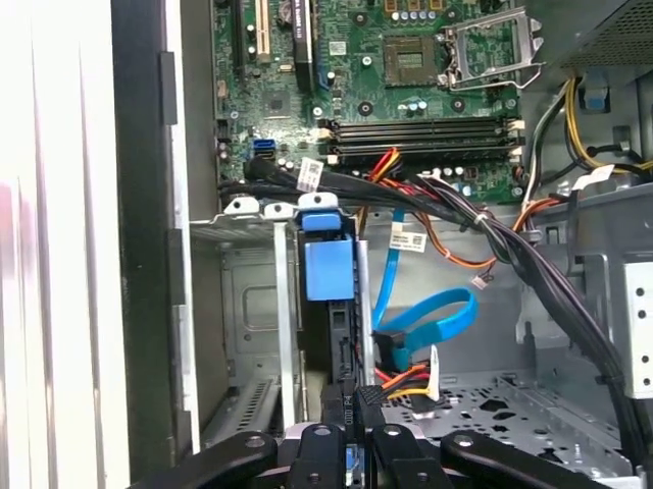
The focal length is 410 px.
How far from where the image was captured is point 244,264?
13.16 inches

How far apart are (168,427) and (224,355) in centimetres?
16.0

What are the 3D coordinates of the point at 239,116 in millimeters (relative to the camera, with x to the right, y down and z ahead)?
(-68, -106, 323)

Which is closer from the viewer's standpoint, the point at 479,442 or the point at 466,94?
the point at 479,442

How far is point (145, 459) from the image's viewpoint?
161 mm

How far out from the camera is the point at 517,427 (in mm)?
250

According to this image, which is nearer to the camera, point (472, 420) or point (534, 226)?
point (472, 420)

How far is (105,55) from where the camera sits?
342 mm

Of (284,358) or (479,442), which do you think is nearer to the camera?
(479,442)

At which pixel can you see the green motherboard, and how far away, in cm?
[408, 80], 32.5 cm

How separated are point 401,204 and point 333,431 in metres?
0.17

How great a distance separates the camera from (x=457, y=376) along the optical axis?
337 millimetres

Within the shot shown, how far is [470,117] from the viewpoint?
32.1 cm

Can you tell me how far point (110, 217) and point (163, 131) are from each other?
20.8 centimetres

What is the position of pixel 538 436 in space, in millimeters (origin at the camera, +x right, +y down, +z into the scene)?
(126, 110, 235)

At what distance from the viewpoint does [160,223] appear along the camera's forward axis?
0.539ft

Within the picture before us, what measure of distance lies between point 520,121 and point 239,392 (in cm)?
30.5

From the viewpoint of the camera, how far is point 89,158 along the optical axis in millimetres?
340
